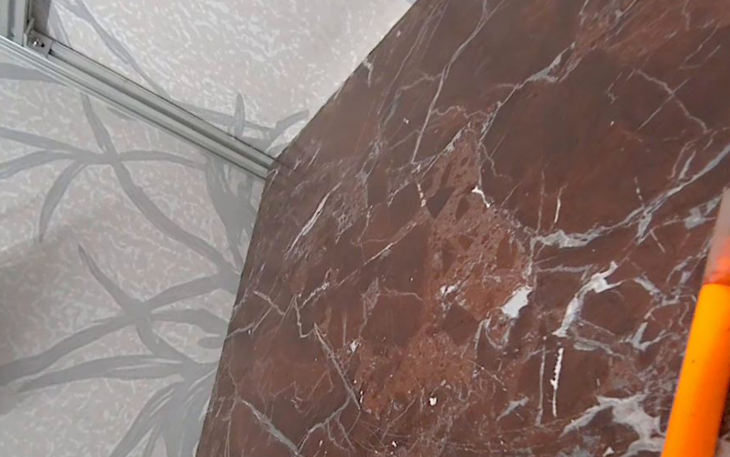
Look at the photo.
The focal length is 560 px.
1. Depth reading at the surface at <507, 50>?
Measured from the camera, the surface at <507, 50> is 434 millimetres away.
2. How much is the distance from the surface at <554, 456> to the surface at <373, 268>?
The actual distance between the surface at <554, 456> and the surface at <373, 268> is close to 250 millimetres.
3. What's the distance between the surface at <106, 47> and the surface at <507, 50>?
Measured point to point, the surface at <106, 47> and the surface at <507, 50> are 618 millimetres apart.
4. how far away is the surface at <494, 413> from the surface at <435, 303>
The surface at <435, 303> and the surface at <494, 413> are 100 millimetres apart.
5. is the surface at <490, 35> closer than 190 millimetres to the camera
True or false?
False.
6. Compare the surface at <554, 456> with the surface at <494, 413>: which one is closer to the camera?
Of the surface at <554, 456> and the surface at <494, 413>, the shallower in depth is the surface at <554, 456>.
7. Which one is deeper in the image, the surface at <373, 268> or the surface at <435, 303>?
Comparing the surface at <373, 268> and the surface at <435, 303>, the more distant object is the surface at <373, 268>.
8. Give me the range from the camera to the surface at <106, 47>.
Looking through the camera, the surface at <106, 47> is about 818 millimetres away.
